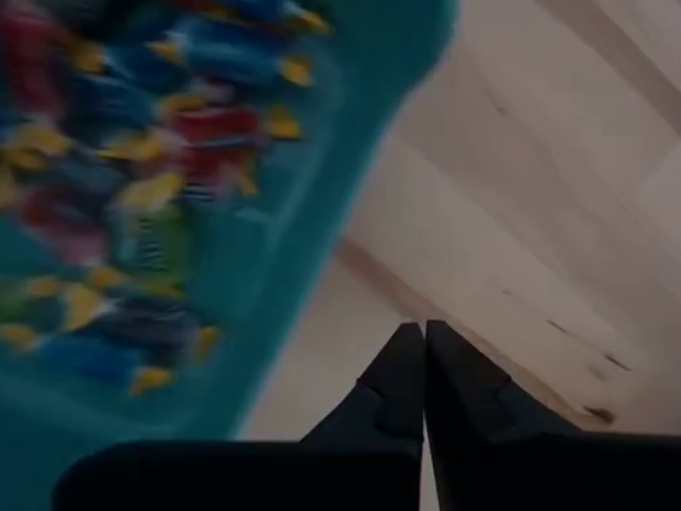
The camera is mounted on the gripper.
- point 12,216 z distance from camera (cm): 16
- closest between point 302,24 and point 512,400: point 512,400
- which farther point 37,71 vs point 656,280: point 656,280
